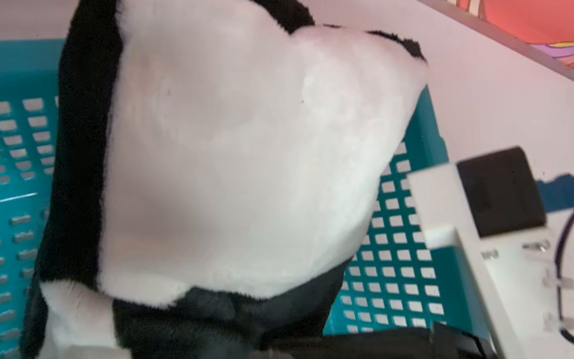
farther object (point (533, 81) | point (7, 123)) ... Point (533, 81).
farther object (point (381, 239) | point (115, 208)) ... Point (381, 239).
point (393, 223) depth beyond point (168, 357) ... 0.116 m.
